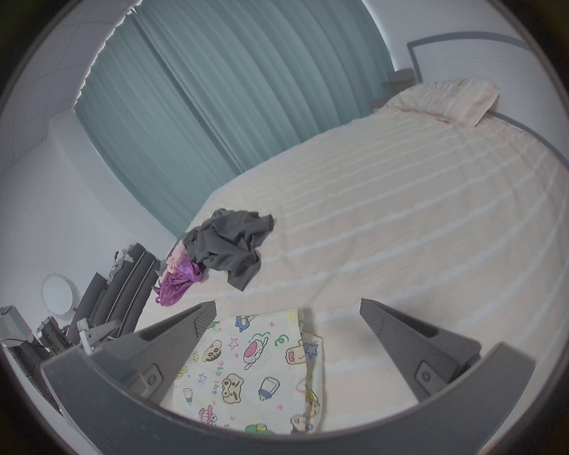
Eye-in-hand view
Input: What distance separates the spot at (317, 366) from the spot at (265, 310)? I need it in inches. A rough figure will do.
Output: It's about 6 in.
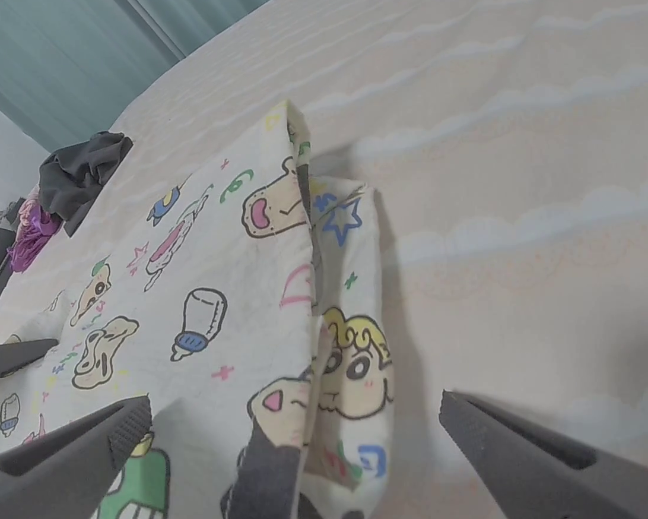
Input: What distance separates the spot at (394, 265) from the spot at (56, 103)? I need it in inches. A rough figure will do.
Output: It's about 100 in.
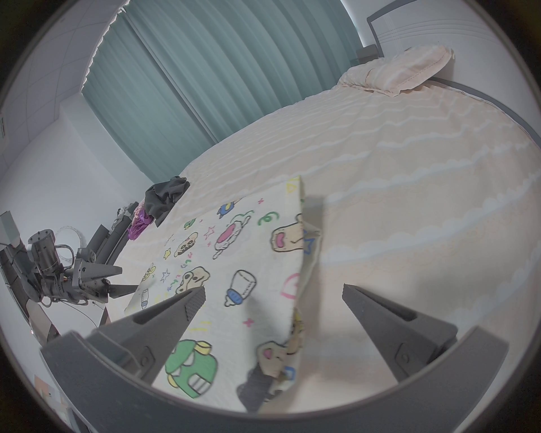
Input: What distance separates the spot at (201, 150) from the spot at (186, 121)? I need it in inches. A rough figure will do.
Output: It's about 16 in.
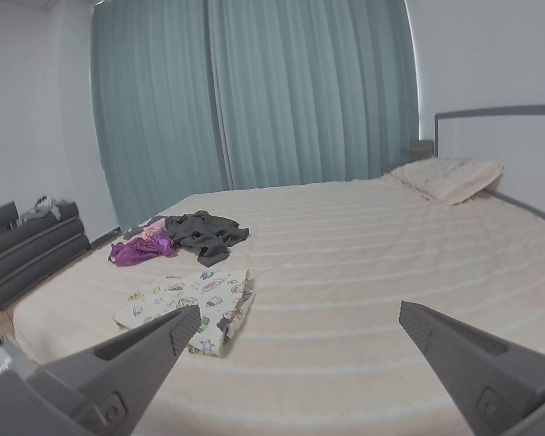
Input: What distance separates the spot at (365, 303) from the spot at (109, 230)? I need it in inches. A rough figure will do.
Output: It's about 109 in.
